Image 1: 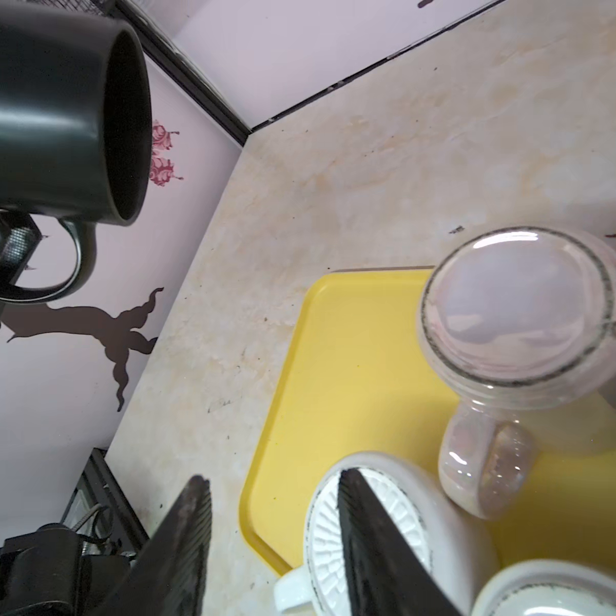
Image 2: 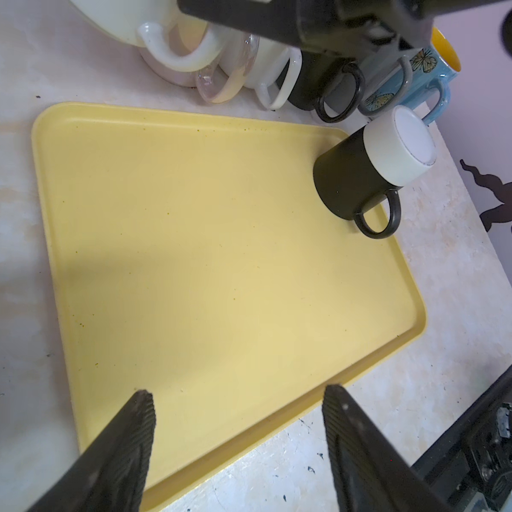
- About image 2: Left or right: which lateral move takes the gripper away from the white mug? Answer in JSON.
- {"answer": "right"}
